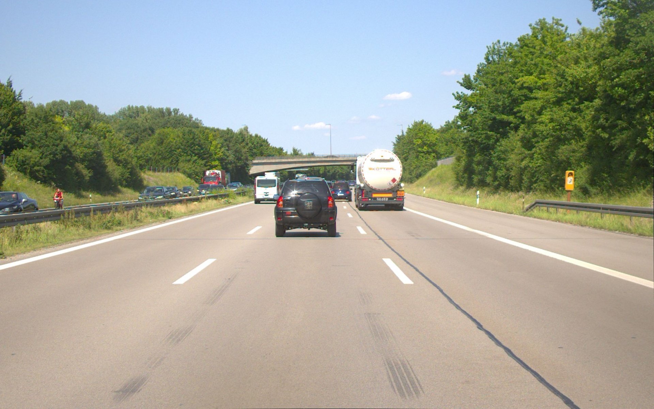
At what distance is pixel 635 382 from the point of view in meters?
9.02

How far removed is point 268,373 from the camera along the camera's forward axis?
9.39m

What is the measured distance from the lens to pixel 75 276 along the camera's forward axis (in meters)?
19.3

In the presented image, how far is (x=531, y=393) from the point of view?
8.52 m

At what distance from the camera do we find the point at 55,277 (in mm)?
18868

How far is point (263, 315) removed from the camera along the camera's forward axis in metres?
13.6

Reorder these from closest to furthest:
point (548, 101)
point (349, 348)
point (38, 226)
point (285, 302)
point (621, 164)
point (349, 348) < point (285, 302) < point (38, 226) < point (621, 164) < point (548, 101)

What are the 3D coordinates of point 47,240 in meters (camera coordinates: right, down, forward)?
(-7.03, 1.02, 29.54)

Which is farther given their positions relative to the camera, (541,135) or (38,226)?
(541,135)

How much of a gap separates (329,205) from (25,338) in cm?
2034

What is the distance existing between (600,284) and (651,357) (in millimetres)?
7502

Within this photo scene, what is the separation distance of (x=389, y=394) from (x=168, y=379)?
1.81 m

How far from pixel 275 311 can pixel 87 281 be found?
5.29 meters

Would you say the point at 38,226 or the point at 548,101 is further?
the point at 548,101

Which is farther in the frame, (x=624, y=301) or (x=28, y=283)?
(x=28, y=283)

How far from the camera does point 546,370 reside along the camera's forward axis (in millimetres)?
9670

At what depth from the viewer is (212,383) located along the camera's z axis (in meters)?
9.04

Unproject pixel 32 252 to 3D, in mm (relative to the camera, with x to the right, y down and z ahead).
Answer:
(-6468, 1140, 25812)

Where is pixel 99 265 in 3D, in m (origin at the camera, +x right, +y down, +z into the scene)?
(-4.22, 1.21, 21.84)

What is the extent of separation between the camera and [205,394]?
8589 millimetres

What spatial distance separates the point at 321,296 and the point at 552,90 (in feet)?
214

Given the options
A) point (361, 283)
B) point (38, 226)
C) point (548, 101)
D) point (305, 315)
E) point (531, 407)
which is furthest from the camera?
point (548, 101)

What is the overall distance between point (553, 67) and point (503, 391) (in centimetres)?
6713
